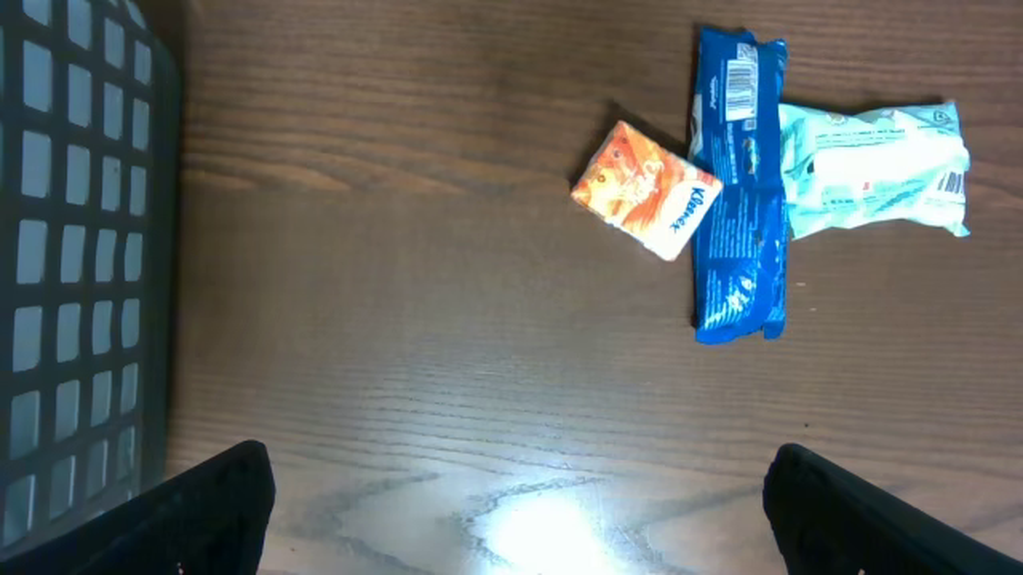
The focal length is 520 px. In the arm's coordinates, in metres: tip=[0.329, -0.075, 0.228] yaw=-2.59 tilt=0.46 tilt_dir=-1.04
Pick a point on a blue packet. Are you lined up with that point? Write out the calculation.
Blue packet: pixel (740, 240)
Spot straight below the gripper: (509, 345)
Error right in the picture ~ 0.133 m
Error up in the picture ~ 0.065 m
Picture right, in the arm's axes = (cos(yaw), sin(yaw)) = (cos(-2.59), sin(-2.59)) = (-0.852, -0.524)
Picture up, in the arm's axes = (-sin(yaw), cos(yaw)) = (0.524, -0.852)
Move = error right * picture right + error up * picture up = 0.133 * (-0.852, -0.524) + 0.065 * (0.524, -0.852) = (-0.079, -0.125) m
Target = tip + move = (0.329, -0.075) + (-0.079, -0.125) = (0.250, -0.200) m
Length of the move = sqrt((-0.079)**2 + (-0.125)**2) = 0.148 m
Lined up (within 0.02 m)? 0.148 >= 0.02, so no
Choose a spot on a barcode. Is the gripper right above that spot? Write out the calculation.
Barcode: pixel (740, 74)
Spot straight below the gripper: (509, 345)
Error right in the picture ~ 0.131 m
Error up in the picture ~ 0.160 m
Picture right, in the arm's axes = (cos(yaw), sin(yaw)) = (cos(-2.59), sin(-2.59)) = (-0.852, -0.524)
Picture up, in the arm's axes = (-sin(yaw), cos(yaw)) = (0.524, -0.852)
Move = error right * picture right + error up * picture up = 0.131 * (-0.852, -0.524) + 0.160 * (0.524, -0.852) = (-0.028, -0.205) m
Target = tip + move = (0.329, -0.075) + (-0.028, -0.205) = (0.301, -0.280) m
Length of the move = sqrt((-0.028)**2 + (-0.205)**2) = 0.207 m
Lined up (within 0.02 m)? 0.207 >= 0.02, so no
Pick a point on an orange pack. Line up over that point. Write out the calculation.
Orange pack: pixel (651, 194)
Spot straight below the gripper: (509, 345)
Error right in the picture ~ 0.081 m
Error up in the picture ~ 0.091 m
Picture right, in the arm's axes = (cos(yaw), sin(yaw)) = (cos(-2.59), sin(-2.59)) = (-0.852, -0.524)
Picture up, in the arm's axes = (-sin(yaw), cos(yaw)) = (0.524, -0.852)
Move = error right * picture right + error up * picture up = 0.081 * (-0.852, -0.524) + 0.091 * (0.524, -0.852) = (-0.021, -0.120) m
Target = tip + move = (0.329, -0.075) + (-0.021, -0.120) = (0.308, -0.195) m
Length of the move = sqrt((-0.021)**2 + (-0.120)**2) = 0.122 m
Lined up before moving (within 0.02 m)? 0.122 >= 0.02, so no
